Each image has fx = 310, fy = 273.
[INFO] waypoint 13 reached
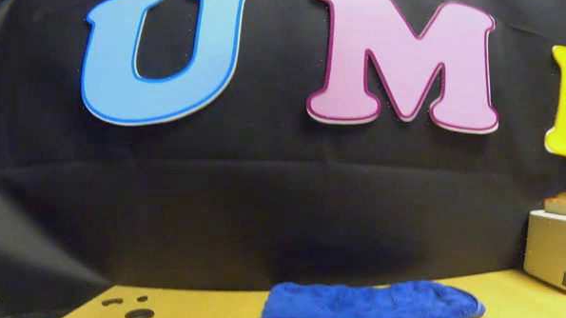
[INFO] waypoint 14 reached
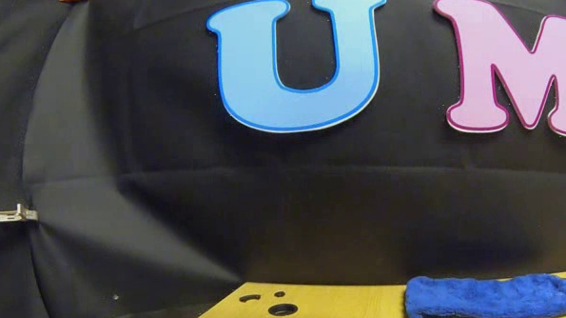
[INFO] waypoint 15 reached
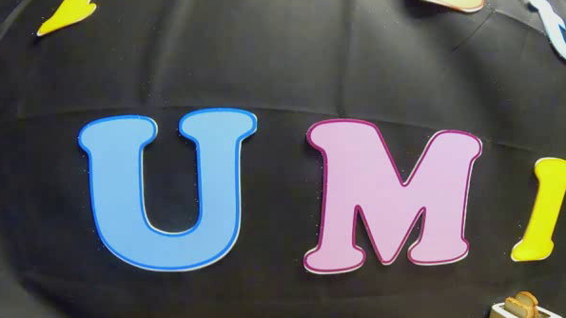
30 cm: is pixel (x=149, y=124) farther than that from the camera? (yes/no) yes
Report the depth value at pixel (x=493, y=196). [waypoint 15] 51 cm
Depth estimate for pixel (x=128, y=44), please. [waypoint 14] 58 cm
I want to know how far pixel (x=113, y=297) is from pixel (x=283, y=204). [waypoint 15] 42 cm
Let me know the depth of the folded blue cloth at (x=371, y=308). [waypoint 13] 40 cm
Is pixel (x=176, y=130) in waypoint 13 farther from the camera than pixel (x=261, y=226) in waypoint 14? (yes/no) no
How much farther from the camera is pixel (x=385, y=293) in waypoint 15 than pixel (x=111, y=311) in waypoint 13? 8 cm
